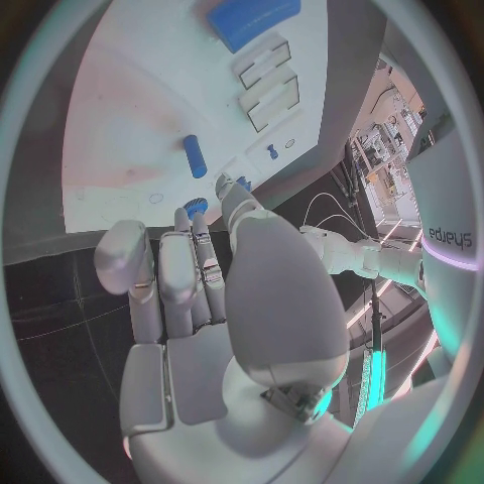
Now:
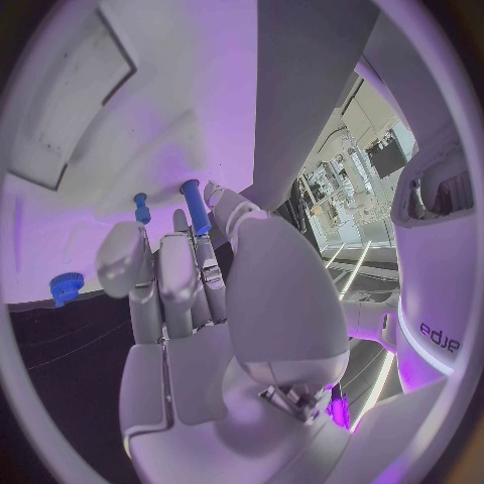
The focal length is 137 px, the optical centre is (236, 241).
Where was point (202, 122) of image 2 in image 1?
[301, 114]
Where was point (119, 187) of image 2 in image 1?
[263, 140]
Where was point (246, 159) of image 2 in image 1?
[315, 130]
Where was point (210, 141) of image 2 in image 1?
[302, 122]
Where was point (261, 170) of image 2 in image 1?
[323, 136]
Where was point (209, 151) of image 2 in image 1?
[300, 126]
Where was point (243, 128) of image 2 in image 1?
[316, 114]
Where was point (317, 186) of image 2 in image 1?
[372, 150]
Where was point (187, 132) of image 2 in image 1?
[295, 118]
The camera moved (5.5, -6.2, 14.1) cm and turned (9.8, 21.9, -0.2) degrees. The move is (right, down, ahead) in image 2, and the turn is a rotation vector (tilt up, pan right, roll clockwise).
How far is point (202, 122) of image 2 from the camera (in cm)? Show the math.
Same point in image 1: (301, 114)
Lens distortion: too large to triangulate
Depth by eye ≈ 8.6 cm
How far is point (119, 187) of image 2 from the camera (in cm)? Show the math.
Same point in image 1: (263, 140)
Lens distortion: too large to triangulate
Depth by eye ≈ 8.1 cm
